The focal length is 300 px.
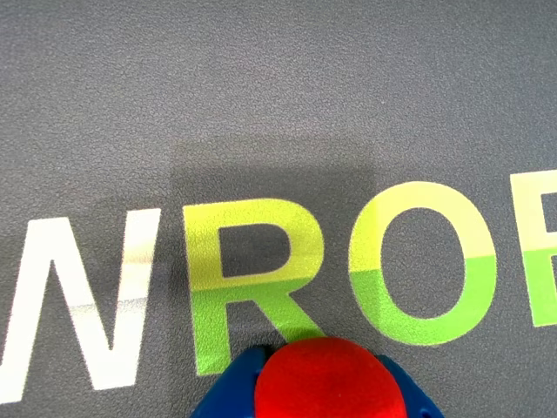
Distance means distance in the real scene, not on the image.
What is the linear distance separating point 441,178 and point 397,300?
0.051 m

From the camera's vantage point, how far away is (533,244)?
0.119 m

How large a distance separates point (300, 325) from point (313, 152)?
6.6cm

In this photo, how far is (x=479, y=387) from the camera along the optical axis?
0.365ft

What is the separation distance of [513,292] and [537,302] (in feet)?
0.036

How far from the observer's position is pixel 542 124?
12.7 cm

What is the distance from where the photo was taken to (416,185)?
120 mm

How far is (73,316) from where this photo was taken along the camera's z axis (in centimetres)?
10.6

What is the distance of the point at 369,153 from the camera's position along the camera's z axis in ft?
0.395

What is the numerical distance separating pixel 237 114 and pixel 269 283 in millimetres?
67

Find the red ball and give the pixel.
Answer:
(328, 380)

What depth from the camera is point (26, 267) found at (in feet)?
0.353

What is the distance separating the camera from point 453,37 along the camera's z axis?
0.426ft

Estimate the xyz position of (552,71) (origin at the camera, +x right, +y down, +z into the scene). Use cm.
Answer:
(12.2, -6.3, 13.0)

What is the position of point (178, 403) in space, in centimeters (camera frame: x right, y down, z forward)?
(-3.4, 6.6, 10.5)
